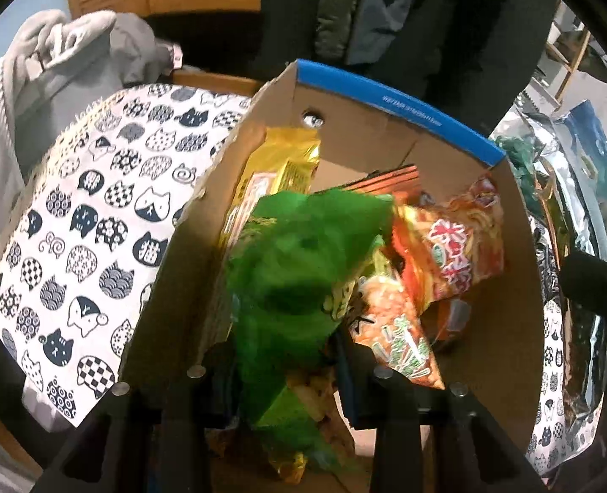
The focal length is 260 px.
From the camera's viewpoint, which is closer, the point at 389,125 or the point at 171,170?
the point at 389,125

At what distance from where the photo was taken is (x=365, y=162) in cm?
26.6

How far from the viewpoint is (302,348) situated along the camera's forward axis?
8.2 centimetres

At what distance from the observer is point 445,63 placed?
0.388 metres

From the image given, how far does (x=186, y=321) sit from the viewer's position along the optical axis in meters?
0.116

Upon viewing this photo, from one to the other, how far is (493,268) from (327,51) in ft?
1.557

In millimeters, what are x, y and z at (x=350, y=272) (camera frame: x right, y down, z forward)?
(15, 8, 83)

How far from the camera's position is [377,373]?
75mm

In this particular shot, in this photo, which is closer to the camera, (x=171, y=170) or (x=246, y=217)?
(x=246, y=217)

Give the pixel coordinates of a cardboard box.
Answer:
[375,110]

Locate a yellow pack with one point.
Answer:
[286, 165]

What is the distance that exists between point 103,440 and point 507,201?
11.73 inches

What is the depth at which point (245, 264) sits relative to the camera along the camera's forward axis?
0.082m

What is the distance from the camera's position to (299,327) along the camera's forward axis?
0.080 m

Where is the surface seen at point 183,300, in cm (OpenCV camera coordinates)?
(-5.6, 2.5, 11.0)

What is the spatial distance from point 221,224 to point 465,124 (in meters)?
0.429

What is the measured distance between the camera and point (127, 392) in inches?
2.26

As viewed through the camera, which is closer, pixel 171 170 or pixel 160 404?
pixel 160 404

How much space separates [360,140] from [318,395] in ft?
0.761

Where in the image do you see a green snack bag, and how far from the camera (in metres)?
(303, 266), 0.078 metres
